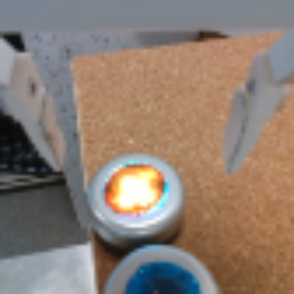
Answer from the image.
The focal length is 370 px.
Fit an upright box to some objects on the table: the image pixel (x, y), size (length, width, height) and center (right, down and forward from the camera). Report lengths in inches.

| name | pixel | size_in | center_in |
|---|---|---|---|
| silver round tap light | [134, 197] | [2.5, 2.5, 1.7] | [-0.3, 1.7, 10.4] |

